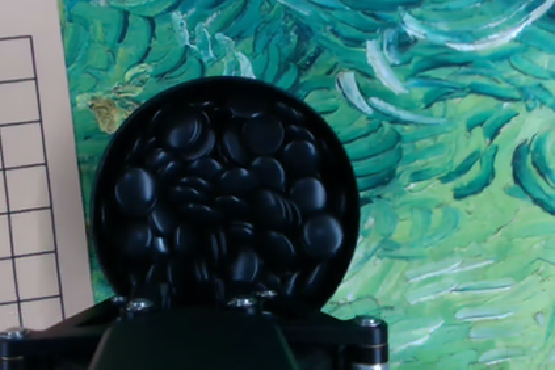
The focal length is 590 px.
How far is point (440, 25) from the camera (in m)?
0.334
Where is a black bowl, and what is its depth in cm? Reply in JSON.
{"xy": [226, 204], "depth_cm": 26.3}
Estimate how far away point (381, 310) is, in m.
0.326
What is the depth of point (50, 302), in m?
0.321
